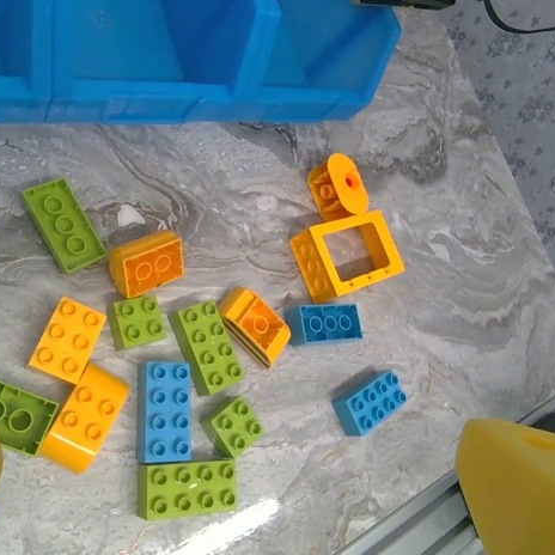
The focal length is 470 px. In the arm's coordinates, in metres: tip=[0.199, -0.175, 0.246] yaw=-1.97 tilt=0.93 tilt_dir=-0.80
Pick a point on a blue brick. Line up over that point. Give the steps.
Blue brick: at (163, 380)
Spot straight below the gripper: (51, 452)
Error right in the image: about 0.065 m
Error up in the image: about 0.046 m
Image right, in the arm's axes = (cos(yaw), sin(yaw)) = (cos(-1.97), sin(-1.97)) = (-0.389, -0.921)
Image up, in the arm's axes = (-sin(yaw), cos(yaw)) = (0.921, -0.389)
Move = error right * image right + error up * image up = 0.065 * (-0.389, -0.921) + 0.046 * (0.921, -0.389) = (0.017, -0.078) m
Target = tip + move = (0.199, -0.175) + (0.017, -0.078) = (0.216, -0.253) m
Distance to move = sqrt(0.017^2 + (-0.078)^2) = 0.080 m
Lined up before the move (within 0.02 m)? 0.080 >= 0.02, so no
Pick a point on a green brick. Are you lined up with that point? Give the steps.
Green brick: at (22, 416)
Spot straight below the gripper: (51, 452)
Error right in the image: about -0.020 m
Error up in the image: about 0.019 m
Image right, in the arm's axes = (cos(yaw), sin(yaw)) = (cos(-1.97), sin(-1.97)) = (-0.389, -0.921)
Image up, in the arm's axes = (-sin(yaw), cos(yaw)) = (0.921, -0.389)
Move = error right * image right + error up * image up = -0.020 * (-0.389, -0.921) + 0.019 * (0.921, -0.389) = (0.025, 0.011) m
Target = tip + move = (0.199, -0.175) + (0.025, 0.011) = (0.224, -0.164) m
Distance to move = sqrt(0.025^2 + 0.011^2) = 0.027 m
Lined up (within 0.02 m)? 0.027 >= 0.02, so no
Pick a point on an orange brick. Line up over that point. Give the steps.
Orange brick: at (75, 438)
Spot straight below the gripper: (51, 452)
Error right in the image: about 0.012 m
Error up in the image: about 0.008 m
Image right, in the arm's axes = (cos(yaw), sin(yaw)) = (cos(-1.97), sin(-1.97)) = (-0.389, -0.921)
Image up, in the arm's axes = (-sin(yaw), cos(yaw)) = (0.921, -0.389)
Move = error right * image right + error up * image up = 0.012 * (-0.389, -0.921) + 0.008 * (0.921, -0.389) = (0.003, -0.014) m
Target = tip + move = (0.199, -0.175) + (0.003, -0.014) = (0.202, -0.189) m
Distance to move = sqrt(0.003^2 + (-0.014)^2) = 0.014 m
Lined up before the move (within 0.02 m)? 0.014 < 0.02, so yes
